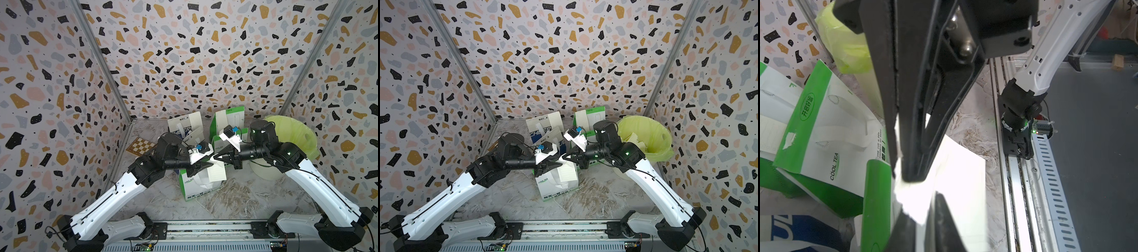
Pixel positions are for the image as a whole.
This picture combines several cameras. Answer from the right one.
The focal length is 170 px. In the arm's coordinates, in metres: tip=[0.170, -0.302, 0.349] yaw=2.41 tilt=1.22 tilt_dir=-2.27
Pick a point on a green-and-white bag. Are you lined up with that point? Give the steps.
Green-and-white bag: pixel (817, 155)
Spot straight below the gripper: (926, 202)
Offset right in the picture ~ -0.171 m
Offset up in the picture ~ 0.093 m
Picture right, in the arm's axes = (cos(yaw), sin(yaw)) = (cos(2.41), sin(2.41)) = (-0.744, 0.668)
Picture up, in the arm's axes = (-sin(yaw), cos(yaw)) = (-0.668, -0.744)
Move = offset right * picture right + offset up * picture up = -0.171 * (-0.744, 0.668) + 0.093 * (-0.668, -0.744) = (0.065, -0.183) m
Target = tip + move = (0.170, -0.302) + (0.065, -0.183) = (0.235, -0.485) m
Distance to move = sqrt(0.065**2 + (-0.183)**2) = 0.194 m
Lined up (within 0.02 m)? 0.194 >= 0.02, so no
